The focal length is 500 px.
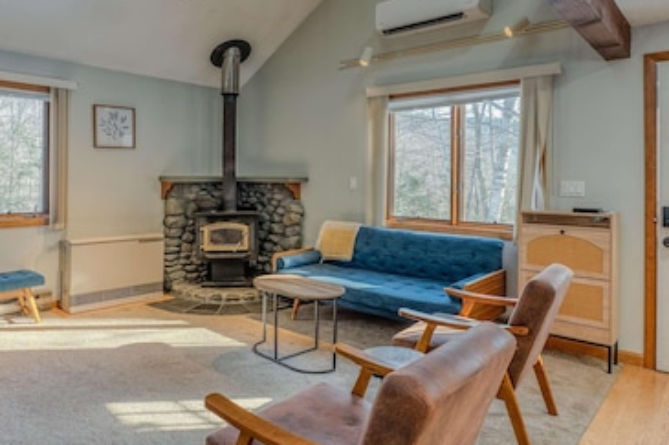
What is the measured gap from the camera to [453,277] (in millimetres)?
4215

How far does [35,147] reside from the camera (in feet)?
14.6

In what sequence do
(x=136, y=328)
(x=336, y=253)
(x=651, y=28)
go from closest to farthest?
(x=651, y=28)
(x=136, y=328)
(x=336, y=253)

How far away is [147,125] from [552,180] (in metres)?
3.93

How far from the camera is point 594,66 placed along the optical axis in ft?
11.8

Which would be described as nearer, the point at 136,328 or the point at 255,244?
the point at 136,328

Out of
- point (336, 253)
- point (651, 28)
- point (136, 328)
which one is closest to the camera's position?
point (651, 28)

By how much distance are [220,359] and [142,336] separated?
2.82 ft

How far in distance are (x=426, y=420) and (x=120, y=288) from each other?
4358 mm

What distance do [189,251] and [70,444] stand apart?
10.4 feet

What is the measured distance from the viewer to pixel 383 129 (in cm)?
472

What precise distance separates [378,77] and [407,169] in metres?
0.93

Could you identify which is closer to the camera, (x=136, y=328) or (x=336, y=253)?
(x=136, y=328)

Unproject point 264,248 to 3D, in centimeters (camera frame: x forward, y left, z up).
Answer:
(566, 81, -27)

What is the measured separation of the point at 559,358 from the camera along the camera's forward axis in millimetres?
3667

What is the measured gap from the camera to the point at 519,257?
364 centimetres

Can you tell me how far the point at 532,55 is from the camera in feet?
12.7

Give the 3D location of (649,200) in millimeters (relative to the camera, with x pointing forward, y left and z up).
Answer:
(3440, -2093, 165)

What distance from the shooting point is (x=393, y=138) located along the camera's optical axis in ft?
15.9

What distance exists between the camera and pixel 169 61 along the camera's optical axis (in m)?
4.97

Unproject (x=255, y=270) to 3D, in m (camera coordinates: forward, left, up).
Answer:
(5.54, 0.89, -0.51)

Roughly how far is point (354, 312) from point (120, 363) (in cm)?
210

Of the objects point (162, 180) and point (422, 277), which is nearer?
point (422, 277)
